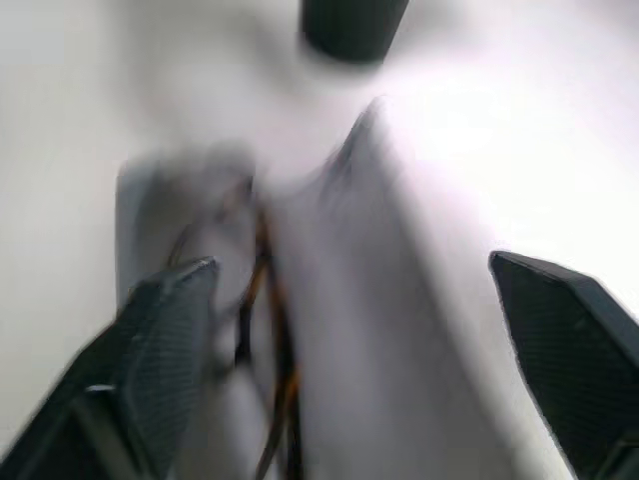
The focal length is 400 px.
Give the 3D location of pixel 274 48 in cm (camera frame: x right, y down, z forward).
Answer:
(-2.4, -11.1, 22.7)

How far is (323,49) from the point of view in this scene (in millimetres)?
227

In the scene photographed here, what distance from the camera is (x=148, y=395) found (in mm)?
62

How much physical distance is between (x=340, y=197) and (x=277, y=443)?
0.100 m

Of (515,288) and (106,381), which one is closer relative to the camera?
(106,381)

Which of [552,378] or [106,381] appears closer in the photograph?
[106,381]

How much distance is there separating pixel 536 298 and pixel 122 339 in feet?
0.260

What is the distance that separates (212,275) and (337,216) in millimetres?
81

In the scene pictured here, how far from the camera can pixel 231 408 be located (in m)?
0.128

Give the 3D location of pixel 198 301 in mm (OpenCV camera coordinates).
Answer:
(-26, 14, 87)

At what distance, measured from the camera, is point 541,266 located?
0.083 metres

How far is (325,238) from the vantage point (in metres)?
0.166

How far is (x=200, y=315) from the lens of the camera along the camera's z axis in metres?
0.089

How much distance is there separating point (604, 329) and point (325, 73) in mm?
197

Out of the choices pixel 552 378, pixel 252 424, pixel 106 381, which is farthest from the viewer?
pixel 252 424

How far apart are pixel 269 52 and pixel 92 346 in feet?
0.674

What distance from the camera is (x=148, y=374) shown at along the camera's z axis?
0.205ft

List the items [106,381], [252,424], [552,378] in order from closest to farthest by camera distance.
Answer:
1. [106,381]
2. [552,378]
3. [252,424]

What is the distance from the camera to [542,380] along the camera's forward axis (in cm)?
7.9

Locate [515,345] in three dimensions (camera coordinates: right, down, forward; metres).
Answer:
(0.046, 0.025, 0.091)

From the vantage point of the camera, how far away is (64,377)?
5.8 centimetres

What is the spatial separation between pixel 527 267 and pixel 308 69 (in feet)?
0.584
